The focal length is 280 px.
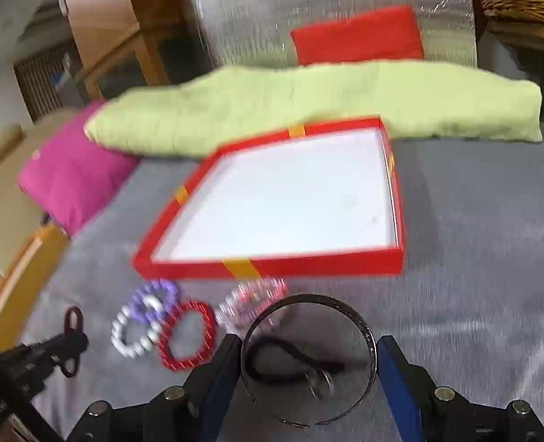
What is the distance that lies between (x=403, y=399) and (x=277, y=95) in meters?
0.47

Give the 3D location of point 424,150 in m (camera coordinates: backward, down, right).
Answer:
(-0.327, -0.104, 0.202)

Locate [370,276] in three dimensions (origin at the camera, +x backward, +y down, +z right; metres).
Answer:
(-0.196, 0.041, 0.074)

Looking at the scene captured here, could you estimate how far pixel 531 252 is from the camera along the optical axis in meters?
0.16

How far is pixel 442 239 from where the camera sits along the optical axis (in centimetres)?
20.1

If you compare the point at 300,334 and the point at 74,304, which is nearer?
the point at 300,334

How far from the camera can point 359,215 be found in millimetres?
249

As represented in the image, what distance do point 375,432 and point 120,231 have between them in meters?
0.44

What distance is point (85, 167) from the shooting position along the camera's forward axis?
52.9cm

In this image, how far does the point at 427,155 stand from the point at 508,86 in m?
0.21

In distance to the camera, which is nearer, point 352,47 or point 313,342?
point 313,342

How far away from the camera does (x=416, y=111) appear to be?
344 millimetres

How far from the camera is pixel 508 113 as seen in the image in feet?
0.91

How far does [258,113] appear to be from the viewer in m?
0.45

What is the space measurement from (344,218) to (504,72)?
989 millimetres

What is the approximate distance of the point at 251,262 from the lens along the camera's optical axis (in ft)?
0.70

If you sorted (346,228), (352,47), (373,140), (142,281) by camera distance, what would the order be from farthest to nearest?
(352,47) → (373,140) → (142,281) → (346,228)

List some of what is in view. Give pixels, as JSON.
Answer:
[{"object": "metal bangle", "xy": [311, 297]}, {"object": "black hair tie", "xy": [284, 357]}]
